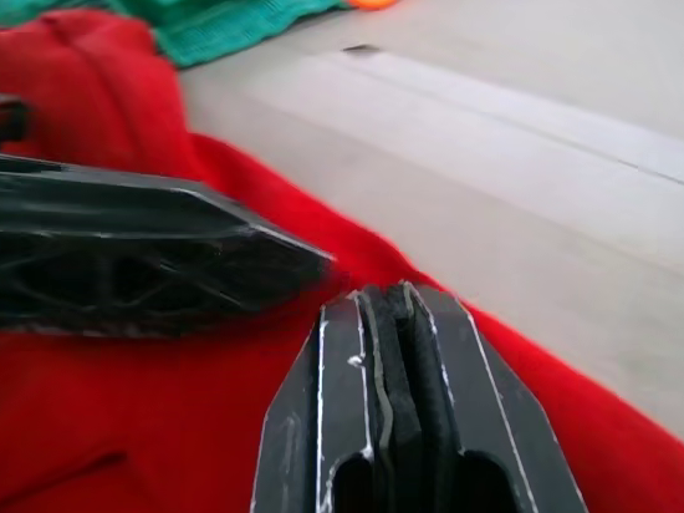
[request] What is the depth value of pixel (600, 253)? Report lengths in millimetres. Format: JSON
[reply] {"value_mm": 115}
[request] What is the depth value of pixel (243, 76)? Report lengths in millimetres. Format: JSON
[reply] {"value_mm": 186}
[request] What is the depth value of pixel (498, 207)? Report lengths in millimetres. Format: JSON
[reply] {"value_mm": 128}
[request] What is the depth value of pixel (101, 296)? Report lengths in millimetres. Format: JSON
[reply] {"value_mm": 90}
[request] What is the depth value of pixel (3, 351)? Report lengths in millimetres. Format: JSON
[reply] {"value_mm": 100}
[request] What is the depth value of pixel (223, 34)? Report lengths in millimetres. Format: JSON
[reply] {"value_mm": 200}
